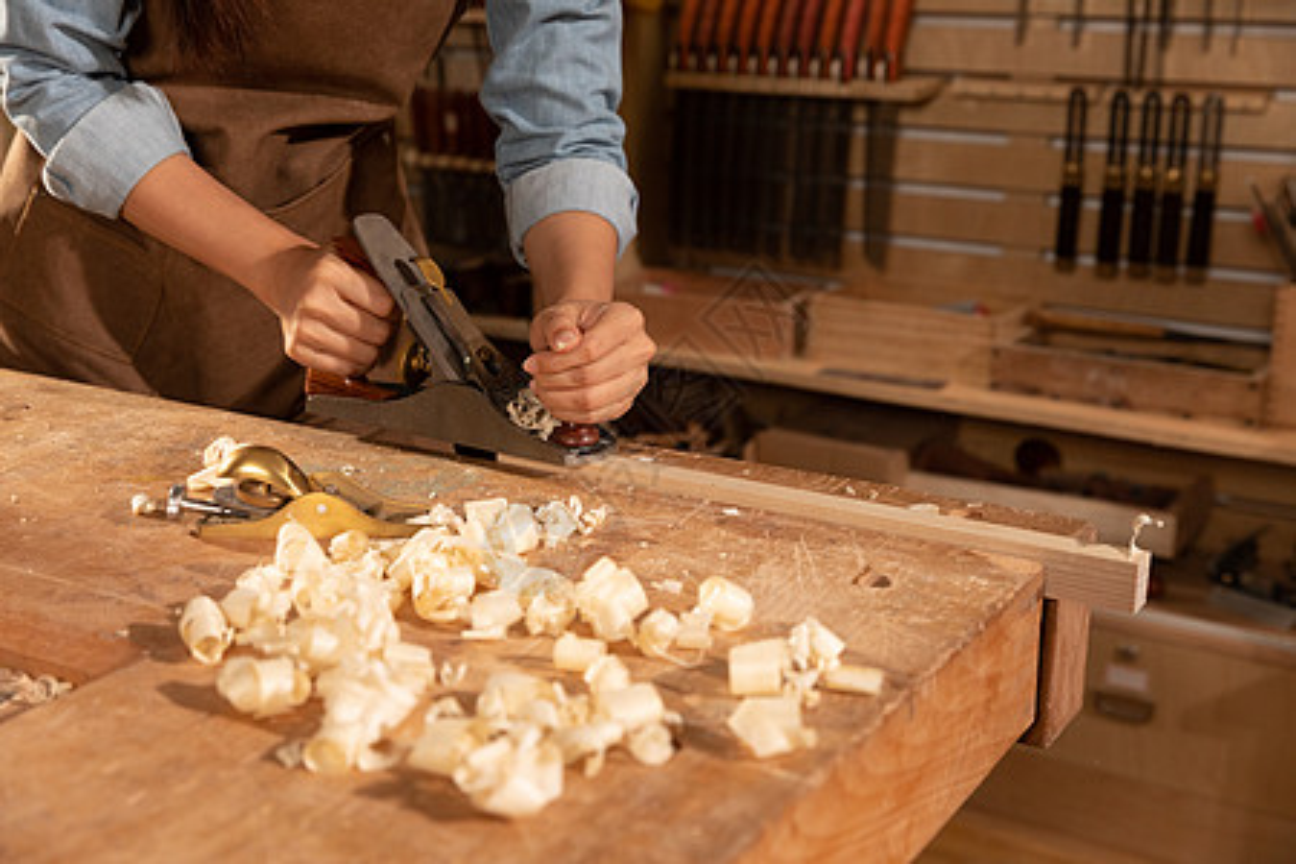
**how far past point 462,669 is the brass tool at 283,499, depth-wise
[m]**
0.20 m.

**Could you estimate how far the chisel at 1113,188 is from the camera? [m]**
2.84 m.

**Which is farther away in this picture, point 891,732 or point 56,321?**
Point 56,321.

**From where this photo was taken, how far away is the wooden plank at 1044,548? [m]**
1.44 m.

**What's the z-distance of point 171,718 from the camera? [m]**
1.25 m.

